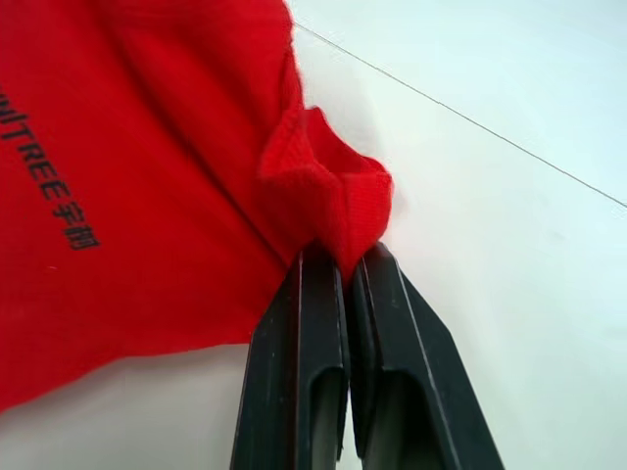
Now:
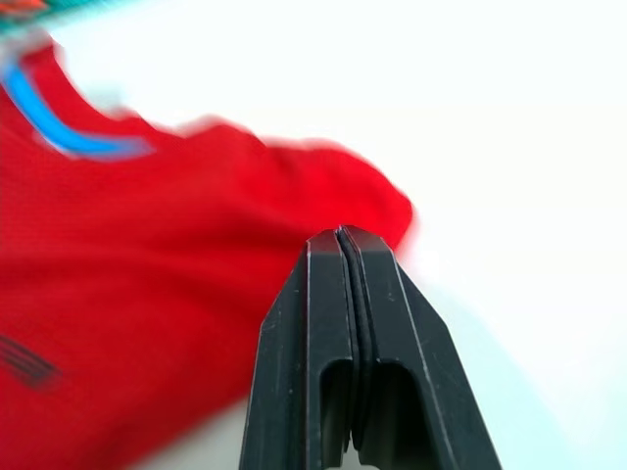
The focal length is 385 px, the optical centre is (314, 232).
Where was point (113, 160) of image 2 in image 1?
out of view
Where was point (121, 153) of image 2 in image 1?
out of view
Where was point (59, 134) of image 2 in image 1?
out of view
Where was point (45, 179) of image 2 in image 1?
out of view
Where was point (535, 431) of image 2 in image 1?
out of view
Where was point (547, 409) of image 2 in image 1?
out of view
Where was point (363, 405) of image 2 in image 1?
on the gripper
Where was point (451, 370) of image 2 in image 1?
on the gripper
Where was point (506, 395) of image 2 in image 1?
out of view
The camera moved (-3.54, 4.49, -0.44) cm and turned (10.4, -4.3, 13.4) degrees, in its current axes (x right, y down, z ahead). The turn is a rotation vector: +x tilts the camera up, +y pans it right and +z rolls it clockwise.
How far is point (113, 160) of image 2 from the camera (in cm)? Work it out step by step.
In image 1: out of view, so can't triangulate
Estimated depth ≈ 17.2 cm
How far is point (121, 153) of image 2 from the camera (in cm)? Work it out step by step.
In image 1: out of view, so can't triangulate
Estimated depth ≈ 17.6 cm
